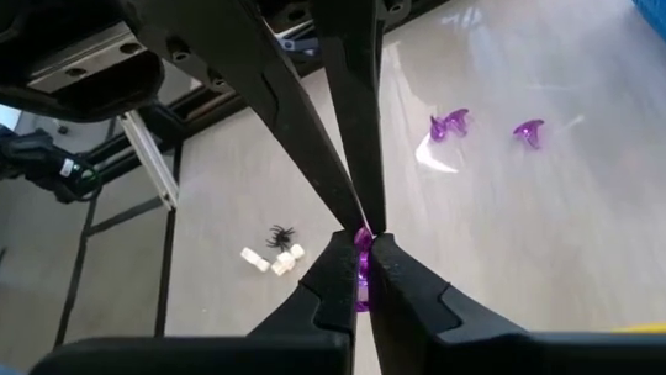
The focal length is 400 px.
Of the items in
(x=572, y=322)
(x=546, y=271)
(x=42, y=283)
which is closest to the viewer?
(x=572, y=322)

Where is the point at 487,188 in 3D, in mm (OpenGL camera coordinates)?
(128, -1, -332)

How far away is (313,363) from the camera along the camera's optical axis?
3.4 cm

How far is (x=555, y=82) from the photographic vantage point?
0.342 meters

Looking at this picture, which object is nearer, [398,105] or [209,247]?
[398,105]

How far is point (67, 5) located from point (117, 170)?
537 mm

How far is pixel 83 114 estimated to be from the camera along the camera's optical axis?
14.2cm

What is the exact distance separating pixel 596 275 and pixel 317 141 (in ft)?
0.830

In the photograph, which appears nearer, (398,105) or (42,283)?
(398,105)

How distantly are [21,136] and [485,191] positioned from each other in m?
0.664

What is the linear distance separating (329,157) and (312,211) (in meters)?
0.310

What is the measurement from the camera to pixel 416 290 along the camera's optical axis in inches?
2.89

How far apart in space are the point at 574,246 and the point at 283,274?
9.92 inches

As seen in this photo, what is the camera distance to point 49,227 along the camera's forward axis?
2.196 meters

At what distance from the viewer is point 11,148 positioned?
584mm

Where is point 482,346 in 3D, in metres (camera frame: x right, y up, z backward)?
(0.018, -0.019, -0.048)

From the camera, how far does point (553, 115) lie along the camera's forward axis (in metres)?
0.330

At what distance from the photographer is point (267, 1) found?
0.413 ft

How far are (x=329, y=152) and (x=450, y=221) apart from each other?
0.253 m

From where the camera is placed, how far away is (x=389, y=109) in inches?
16.59

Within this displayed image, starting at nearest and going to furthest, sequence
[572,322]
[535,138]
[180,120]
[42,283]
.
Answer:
[572,322], [535,138], [180,120], [42,283]

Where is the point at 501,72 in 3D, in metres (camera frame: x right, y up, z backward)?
(0.157, 0.107, -0.373)
